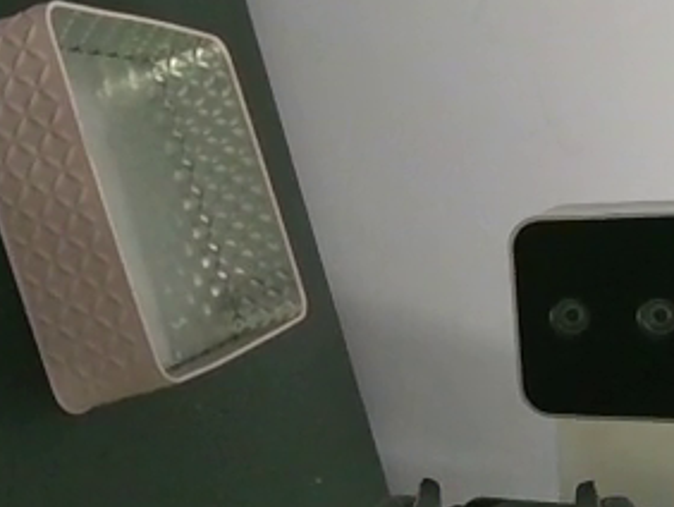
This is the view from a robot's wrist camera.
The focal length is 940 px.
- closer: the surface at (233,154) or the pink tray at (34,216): the pink tray at (34,216)
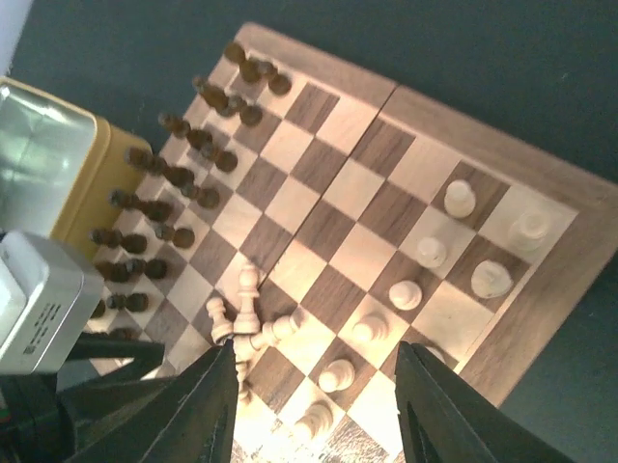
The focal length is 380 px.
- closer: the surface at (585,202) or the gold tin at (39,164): the surface at (585,202)
